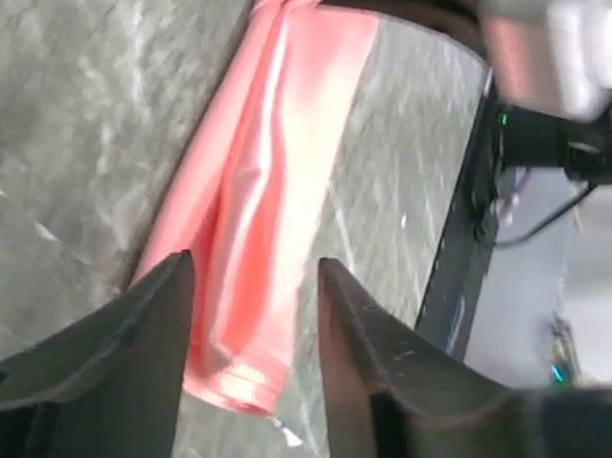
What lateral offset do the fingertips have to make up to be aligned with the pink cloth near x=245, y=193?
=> left 0.3 inches
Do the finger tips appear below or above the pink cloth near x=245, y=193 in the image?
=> below
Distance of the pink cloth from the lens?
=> roughly 10.2 inches
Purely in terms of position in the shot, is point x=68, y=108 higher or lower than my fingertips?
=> higher
